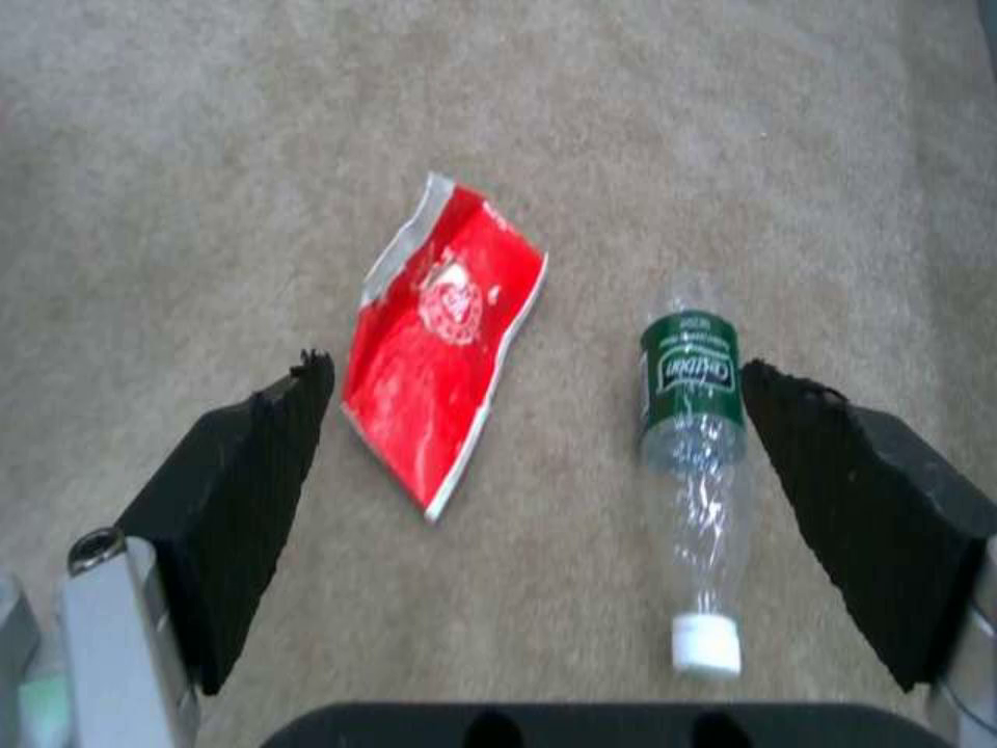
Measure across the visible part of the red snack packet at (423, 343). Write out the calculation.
Real size ≈ 9.1 cm
Edge pixels: (358, 316), (498, 374)
Size in the image = sqrt((498 - 358)^2 + (374 - 316)^2) = 152 px
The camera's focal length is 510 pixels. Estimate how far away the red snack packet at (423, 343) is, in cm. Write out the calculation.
Depth = focal length * real size / size in the image = 510 * 9.1 / 152 = 30.5 cm
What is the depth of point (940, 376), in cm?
40.9
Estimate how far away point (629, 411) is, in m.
0.339
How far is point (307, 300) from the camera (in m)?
0.335
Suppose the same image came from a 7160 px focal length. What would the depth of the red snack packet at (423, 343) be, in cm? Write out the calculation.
Depth = focal length * real size / size in the image = 7160 * 9.1 / 152 = 428.7 cm
